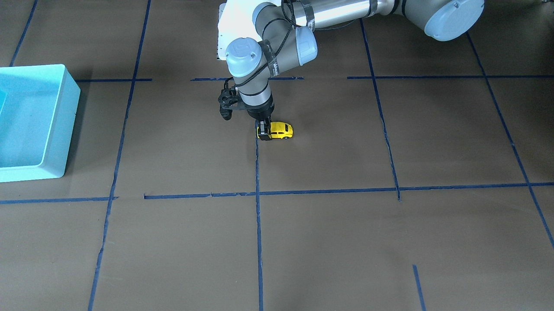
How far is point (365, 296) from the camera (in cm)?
73.5
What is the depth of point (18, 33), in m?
1.020
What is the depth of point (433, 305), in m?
0.736
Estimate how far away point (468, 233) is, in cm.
81.3
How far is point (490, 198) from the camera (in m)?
0.854
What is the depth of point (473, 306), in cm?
74.1
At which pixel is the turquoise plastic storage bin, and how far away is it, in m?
(39, 103), 0.917 m
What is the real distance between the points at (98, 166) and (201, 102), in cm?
34.8
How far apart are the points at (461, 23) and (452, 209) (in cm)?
48.5
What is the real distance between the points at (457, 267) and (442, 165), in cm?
28.8
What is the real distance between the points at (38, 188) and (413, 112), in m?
1.128
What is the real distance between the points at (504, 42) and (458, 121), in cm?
44.3
